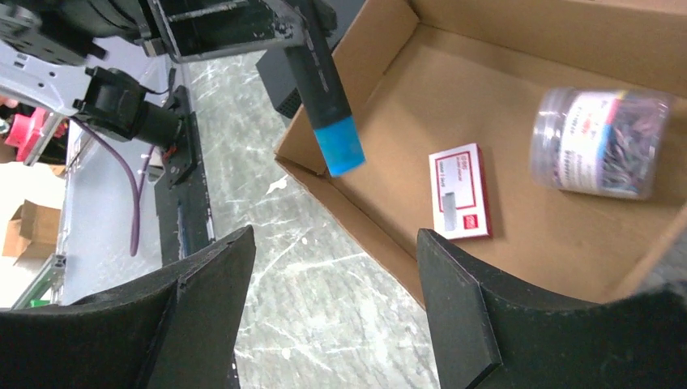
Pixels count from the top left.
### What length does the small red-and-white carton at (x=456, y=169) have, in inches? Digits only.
2.6

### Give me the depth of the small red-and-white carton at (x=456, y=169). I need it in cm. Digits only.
25.8

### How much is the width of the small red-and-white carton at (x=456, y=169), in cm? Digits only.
3.8

